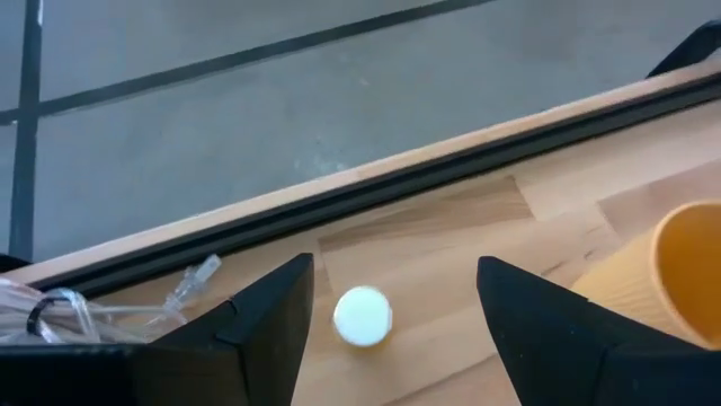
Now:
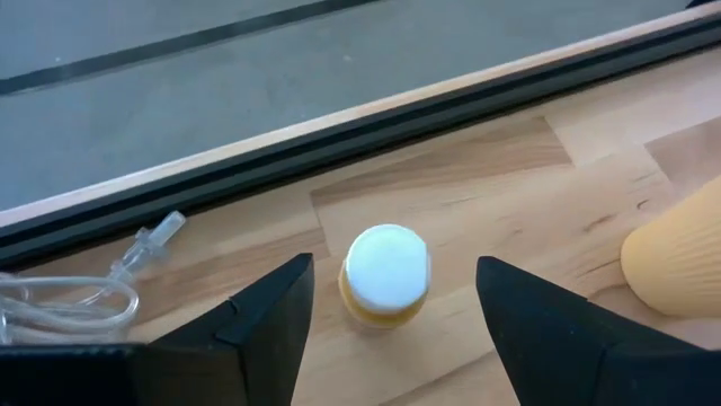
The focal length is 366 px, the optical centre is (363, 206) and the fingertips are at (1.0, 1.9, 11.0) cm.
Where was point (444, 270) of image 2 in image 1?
[423, 304]
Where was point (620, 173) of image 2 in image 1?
[573, 226]
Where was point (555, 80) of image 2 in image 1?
[524, 148]
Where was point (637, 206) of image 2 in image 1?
[584, 256]
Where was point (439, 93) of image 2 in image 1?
[424, 160]
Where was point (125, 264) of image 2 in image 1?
[177, 296]
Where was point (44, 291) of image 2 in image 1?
[120, 315]
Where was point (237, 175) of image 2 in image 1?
[261, 227]
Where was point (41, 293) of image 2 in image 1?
[118, 317]
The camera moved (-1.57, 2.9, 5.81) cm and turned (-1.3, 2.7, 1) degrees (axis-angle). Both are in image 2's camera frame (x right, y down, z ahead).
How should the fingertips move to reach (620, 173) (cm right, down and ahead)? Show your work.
Same point in image 1: (573, 226)
Lens distortion: small
With the camera's turn undone = (573, 226) rotated by (1.3, -2.7, -1) degrees = (551, 214)
Disparity in x = 551 - 620 = -69 px
Pixels from centre = 551 - 363 = 188 px
Depth = (focal length * move right - pixels from centre * move ahead) / disparity = (366 * (-1.57) - 188 * 5.81) / (-69) = (-574.62 - 1092.28) / (-69) = -1666.9 / (-69) = 24.2 cm
Right of the camera ≈ 17.2 cm
Down from the camera ≈ -2.2 cm
Offset = (right, down, depth) - fingertips = (17.2, -2.2, 24.2) - (1.0, 1.9, 11.0) = (16.2, -4.1, 13.2) cm
Would closing now pinch that exact spot? no
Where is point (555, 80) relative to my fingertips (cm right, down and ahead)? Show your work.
Same point in image 1: (524, 148)
Lens distortion: small
With the camera's turn undone = (524, 148) rotated by (1.3, -2.7, -1) degrees = (503, 138)
Disparity in y = 138 - 80 = 58 px
Pixels from centre = 138 - 206 = -68 px
Depth = (focal length * move down - pixels from centre * move ahead) / disparity = (366 * 2.9 - (-68) * 5.81) / 58 = (1061.4 - (-395.08)) / 58 = 1456.48 / 58 = 25.1 cm
Right of the camera ≈ 13.3 cm
Down from the camera ≈ -8.8 cm
Offset = (right, down, depth) - fingertips = (13.3, -8.8, 25.1) - (1.0, 1.9, 11.0) = (12.3, -10.7, 14.1) cm
Would closing now pinch that exact spot? no
